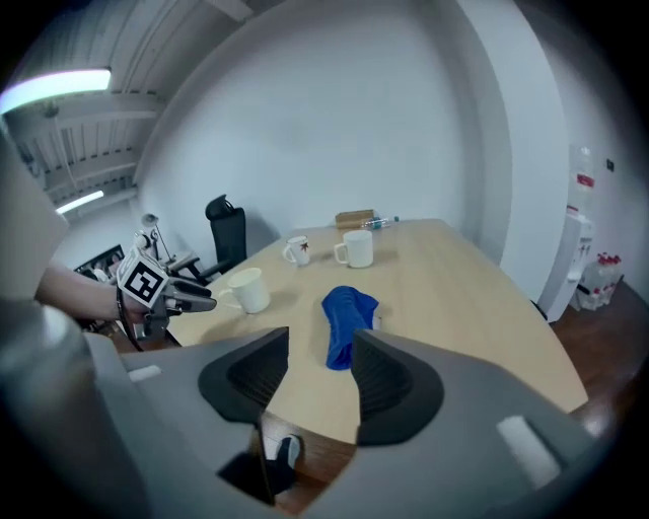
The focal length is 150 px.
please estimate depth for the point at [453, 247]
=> 434 mm
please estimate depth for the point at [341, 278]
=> 428 mm
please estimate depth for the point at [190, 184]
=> 1378 mm
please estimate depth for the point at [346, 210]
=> 961 mm
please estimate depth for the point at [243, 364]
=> 53 mm
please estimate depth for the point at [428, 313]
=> 246 mm
